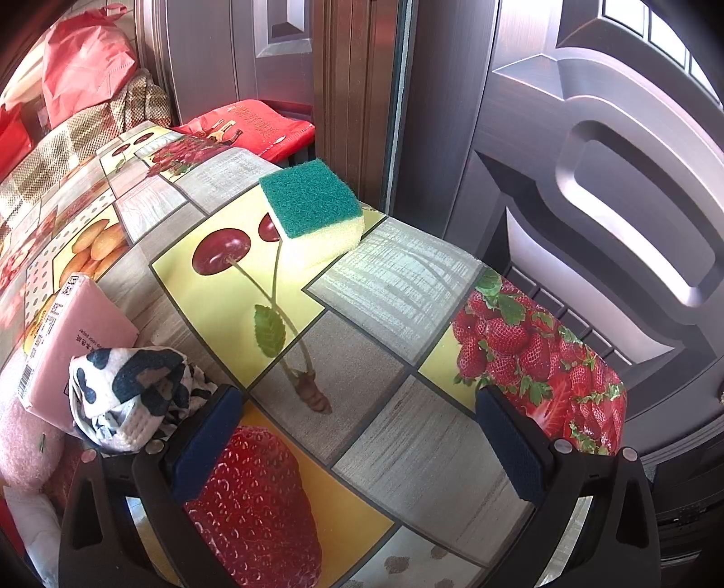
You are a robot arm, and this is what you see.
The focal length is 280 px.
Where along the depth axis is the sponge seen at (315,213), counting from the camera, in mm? 129 mm, roughly.
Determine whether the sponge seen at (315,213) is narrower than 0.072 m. Yes.
